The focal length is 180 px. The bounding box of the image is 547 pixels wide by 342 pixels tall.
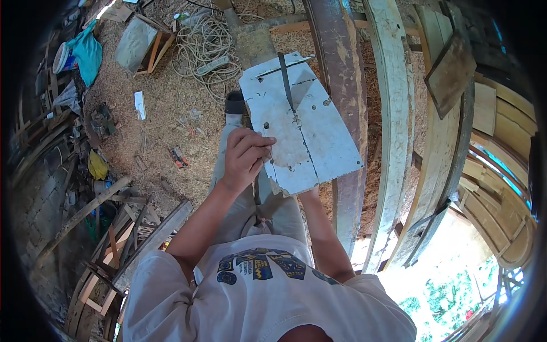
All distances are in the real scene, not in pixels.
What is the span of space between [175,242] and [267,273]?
0.765 ft

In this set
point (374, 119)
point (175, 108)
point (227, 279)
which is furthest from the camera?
point (175, 108)

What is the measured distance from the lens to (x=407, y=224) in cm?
80.0

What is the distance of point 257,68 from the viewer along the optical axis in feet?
1.298

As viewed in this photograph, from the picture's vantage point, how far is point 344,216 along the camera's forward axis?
700 millimetres

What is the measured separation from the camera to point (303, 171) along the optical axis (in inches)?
12.73

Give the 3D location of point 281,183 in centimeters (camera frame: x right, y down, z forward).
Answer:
(1.1, 1.3, 32.8)

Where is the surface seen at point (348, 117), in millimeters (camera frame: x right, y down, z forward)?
(212, -171, 461)

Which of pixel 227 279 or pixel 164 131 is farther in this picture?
pixel 164 131

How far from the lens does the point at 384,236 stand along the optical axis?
0.828 m

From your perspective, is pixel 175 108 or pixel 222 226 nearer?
pixel 222 226

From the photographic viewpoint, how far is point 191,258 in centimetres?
33.7

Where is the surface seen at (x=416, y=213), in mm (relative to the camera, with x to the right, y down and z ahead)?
(797, 213, 741)

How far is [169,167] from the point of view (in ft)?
4.117

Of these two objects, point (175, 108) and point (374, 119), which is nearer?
point (374, 119)

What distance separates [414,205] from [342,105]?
2.361 ft

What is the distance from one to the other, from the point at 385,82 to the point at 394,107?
89mm

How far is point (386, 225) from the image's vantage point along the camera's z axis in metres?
0.775

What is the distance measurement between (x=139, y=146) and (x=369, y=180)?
179.8 cm

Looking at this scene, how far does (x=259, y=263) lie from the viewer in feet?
0.893

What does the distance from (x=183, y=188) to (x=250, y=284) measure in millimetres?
1393

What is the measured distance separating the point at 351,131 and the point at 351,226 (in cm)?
46.8

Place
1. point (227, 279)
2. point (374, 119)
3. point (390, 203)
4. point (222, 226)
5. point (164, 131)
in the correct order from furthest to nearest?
point (164, 131) > point (374, 119) > point (390, 203) > point (222, 226) > point (227, 279)
